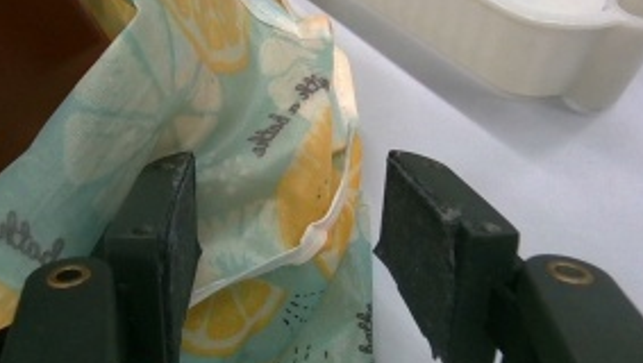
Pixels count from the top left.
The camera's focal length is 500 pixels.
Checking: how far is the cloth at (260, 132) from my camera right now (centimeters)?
11.5 centimeters.
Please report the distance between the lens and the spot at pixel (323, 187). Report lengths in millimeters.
120 millimeters.
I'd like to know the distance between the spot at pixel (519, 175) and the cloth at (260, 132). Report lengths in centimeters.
8.9 centimeters.
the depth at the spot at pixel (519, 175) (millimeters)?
161 millimeters.
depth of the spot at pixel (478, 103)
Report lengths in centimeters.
17.6 centimeters.
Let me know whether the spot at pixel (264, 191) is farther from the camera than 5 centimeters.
Yes.
